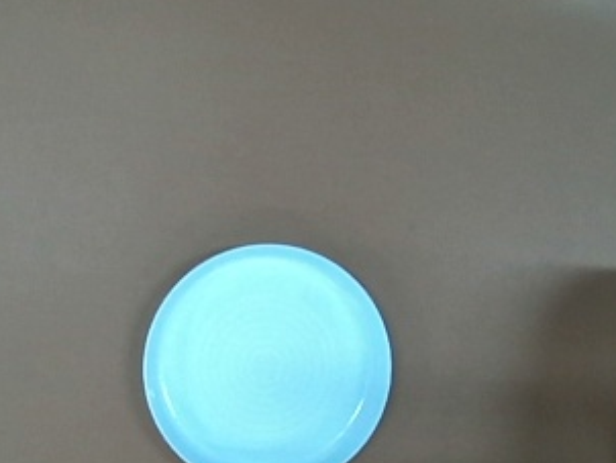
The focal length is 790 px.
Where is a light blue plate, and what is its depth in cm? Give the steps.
Location: (268, 353)
Opposite edges: (143, 368), (390, 368)
Apparent span = 390 - 143 = 247 px
Actual span ~ 18.6 cm
Depth = focal length * actual span / apparent span = 790 * 18.6 / 247 = 59.5 cm
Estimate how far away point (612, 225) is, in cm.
61.9
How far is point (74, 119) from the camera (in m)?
0.594
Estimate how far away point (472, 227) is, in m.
0.614
